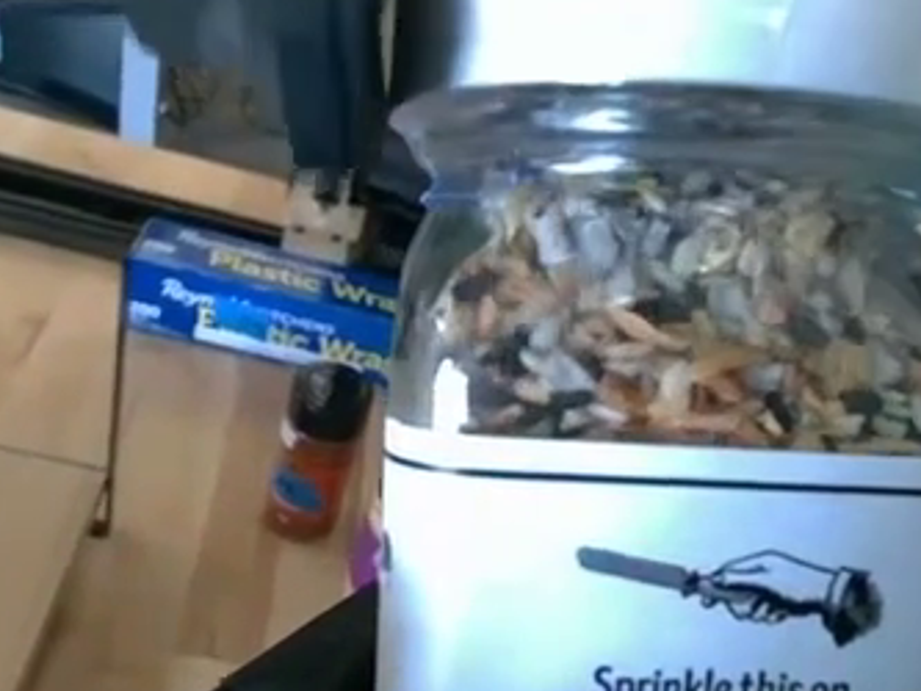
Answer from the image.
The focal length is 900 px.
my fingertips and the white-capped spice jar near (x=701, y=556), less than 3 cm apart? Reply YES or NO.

NO

